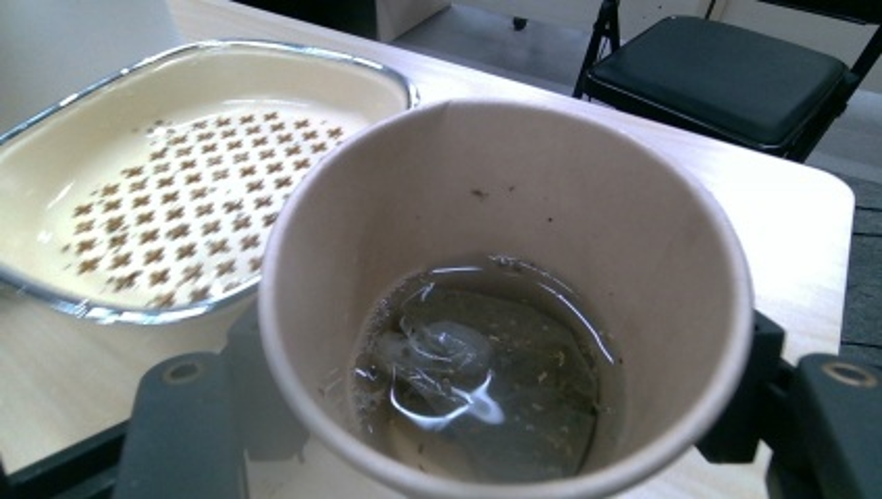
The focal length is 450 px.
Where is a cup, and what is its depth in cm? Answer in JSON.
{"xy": [475, 177], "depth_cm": 10.7}
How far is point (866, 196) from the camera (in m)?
1.220
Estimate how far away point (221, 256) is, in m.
0.157
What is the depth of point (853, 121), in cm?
143.2
